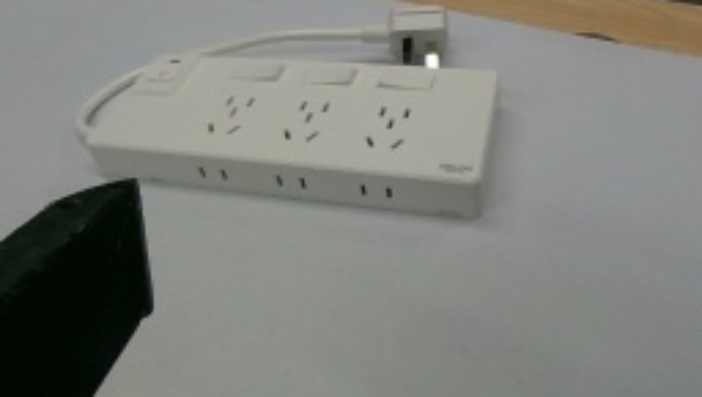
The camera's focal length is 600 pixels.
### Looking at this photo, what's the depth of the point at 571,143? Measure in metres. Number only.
0.303

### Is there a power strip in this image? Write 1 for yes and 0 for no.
1

